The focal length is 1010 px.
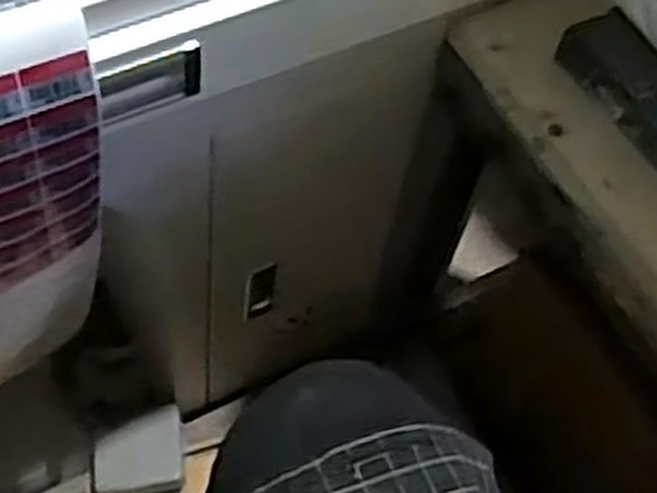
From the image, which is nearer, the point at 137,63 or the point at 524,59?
the point at 137,63

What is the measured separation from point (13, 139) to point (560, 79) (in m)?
0.33

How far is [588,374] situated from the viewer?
830 mm

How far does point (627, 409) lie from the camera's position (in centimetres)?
78.9

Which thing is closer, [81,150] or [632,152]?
[81,150]

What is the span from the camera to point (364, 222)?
853mm

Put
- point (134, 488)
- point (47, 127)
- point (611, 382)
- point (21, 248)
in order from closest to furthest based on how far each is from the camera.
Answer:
point (47, 127) < point (21, 248) < point (611, 382) < point (134, 488)

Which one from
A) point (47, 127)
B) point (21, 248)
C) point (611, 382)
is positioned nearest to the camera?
point (47, 127)

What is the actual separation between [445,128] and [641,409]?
0.26m

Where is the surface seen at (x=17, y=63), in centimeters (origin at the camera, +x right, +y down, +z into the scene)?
(-14.6, -8.6, 46.2)

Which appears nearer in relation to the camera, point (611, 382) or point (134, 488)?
point (611, 382)

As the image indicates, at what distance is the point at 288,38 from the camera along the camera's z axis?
0.54m

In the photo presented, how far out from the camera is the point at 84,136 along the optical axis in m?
0.52

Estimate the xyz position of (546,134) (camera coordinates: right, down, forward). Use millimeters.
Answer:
(130, -67, 604)

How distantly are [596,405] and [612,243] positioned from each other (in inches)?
11.43

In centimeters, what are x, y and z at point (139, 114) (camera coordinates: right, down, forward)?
(-10.1, -7.1, 53.2)

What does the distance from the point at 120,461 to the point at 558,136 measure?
1.676 ft

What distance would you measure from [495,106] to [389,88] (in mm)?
109

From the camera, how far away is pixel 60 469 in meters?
1.01

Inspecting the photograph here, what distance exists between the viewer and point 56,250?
60.2cm

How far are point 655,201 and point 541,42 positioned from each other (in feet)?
0.40

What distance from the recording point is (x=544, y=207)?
2.087 feet

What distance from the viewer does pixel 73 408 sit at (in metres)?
1.07
